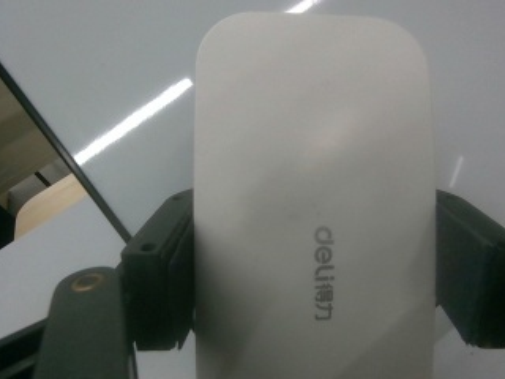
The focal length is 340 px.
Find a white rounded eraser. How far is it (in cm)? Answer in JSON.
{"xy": [314, 196], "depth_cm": 8.0}
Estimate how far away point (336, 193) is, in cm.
8.1
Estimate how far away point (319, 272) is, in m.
0.080
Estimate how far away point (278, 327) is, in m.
0.079
